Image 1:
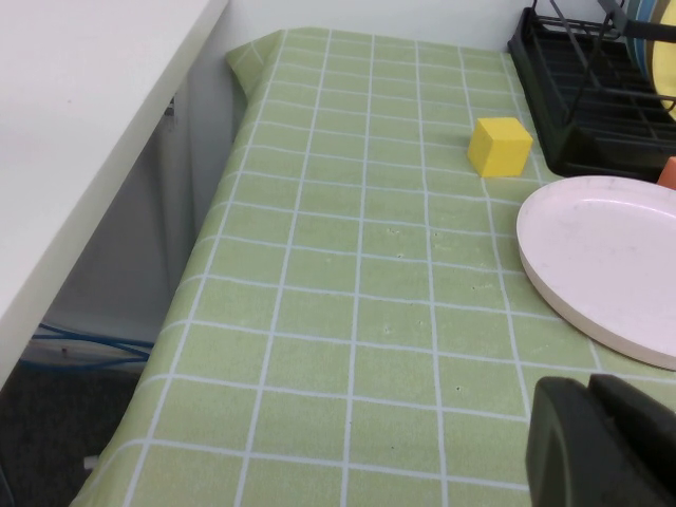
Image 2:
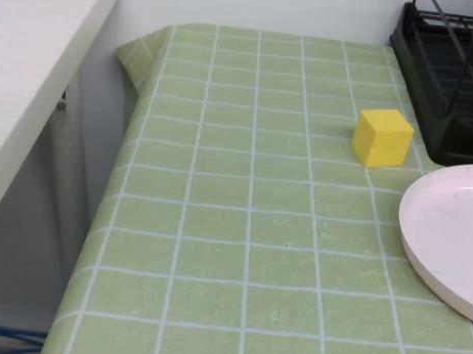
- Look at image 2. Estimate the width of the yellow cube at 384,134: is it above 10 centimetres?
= no
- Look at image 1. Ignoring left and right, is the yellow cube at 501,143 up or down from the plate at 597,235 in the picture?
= up
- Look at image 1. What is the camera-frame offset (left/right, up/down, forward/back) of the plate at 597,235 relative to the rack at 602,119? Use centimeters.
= 4.7 to the left, 11.1 down, 10.3 back
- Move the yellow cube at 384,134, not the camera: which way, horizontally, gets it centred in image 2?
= left
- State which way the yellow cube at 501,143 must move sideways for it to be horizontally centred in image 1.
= left
